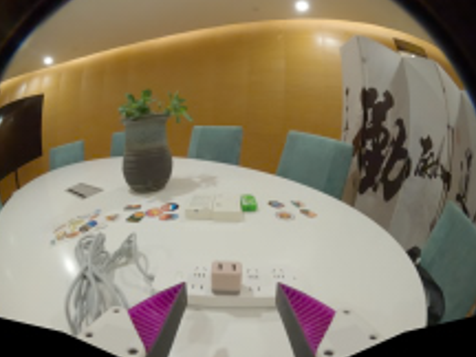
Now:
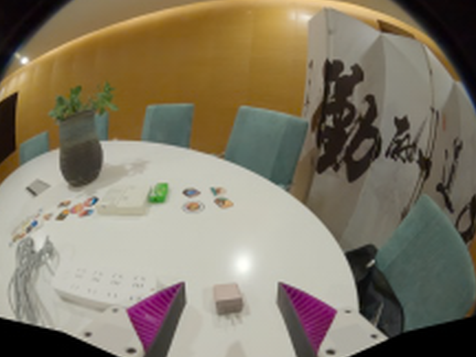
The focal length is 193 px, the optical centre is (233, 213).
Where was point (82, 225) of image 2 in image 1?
[169, 228]
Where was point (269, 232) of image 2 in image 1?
[353, 235]
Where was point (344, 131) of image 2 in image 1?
[381, 153]
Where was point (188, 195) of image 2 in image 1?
[274, 206]
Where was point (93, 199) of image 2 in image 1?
[172, 205]
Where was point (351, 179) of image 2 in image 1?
[387, 198]
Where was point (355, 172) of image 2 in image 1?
[390, 192]
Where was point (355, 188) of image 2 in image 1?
[391, 206]
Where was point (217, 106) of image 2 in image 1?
[254, 132]
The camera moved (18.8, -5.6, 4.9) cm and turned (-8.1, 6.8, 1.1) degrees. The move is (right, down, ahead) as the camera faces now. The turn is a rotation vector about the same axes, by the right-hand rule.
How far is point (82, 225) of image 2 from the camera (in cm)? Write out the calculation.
Same point in image 1: (169, 228)
Lens distortion: too large to triangulate
Estimated depth ≈ 38.9 cm
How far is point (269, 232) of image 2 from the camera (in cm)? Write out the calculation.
Same point in image 1: (353, 235)
Lens distortion: too large to triangulate
Estimated depth ≈ 44.5 cm
